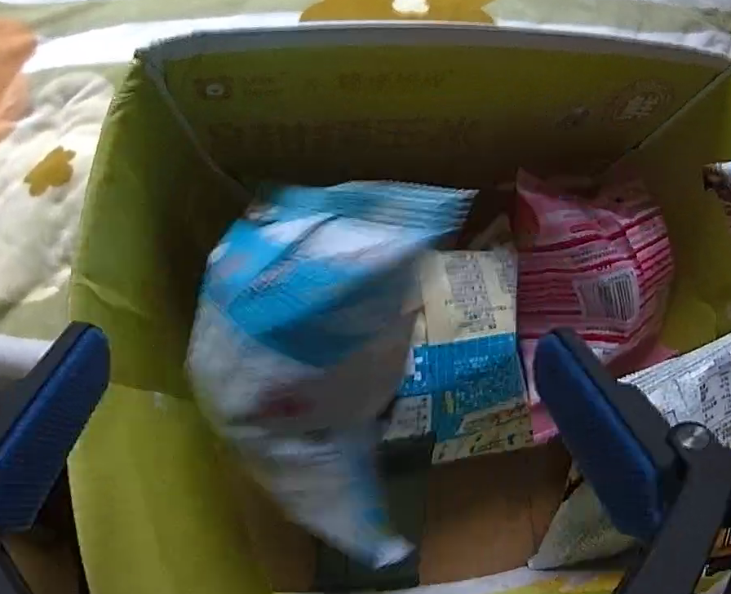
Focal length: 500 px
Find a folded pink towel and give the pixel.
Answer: I can't spot any folded pink towel.
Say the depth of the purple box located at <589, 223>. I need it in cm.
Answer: I can't tell, because I don't see any purple box.
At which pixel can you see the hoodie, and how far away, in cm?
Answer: I can't find the hoodie in this picture.
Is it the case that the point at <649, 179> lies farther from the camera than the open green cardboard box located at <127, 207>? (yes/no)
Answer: Yes
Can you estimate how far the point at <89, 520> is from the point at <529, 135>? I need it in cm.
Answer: Roughly 25.4 cm
